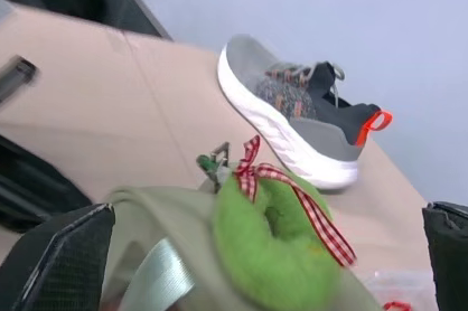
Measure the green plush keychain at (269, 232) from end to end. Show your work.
Actual span: about 6.0 cm
Endpoints: (220, 187), (332, 289)
Span in pixels = sqrt((332 - 220)^2 + (289 - 187)^2) = 151 px
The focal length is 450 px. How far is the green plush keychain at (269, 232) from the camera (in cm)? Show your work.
Depth = focal length * actual span / span in pixels = 450 * 6.0 / 151 = 17.9 cm
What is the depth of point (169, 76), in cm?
55.8
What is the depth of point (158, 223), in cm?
18.2
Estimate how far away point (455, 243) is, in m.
0.087
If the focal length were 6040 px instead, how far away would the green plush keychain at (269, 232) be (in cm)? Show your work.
Depth = focal length * actual span / span in pixels = 6040 * 6.0 / 151 = 240.0 cm
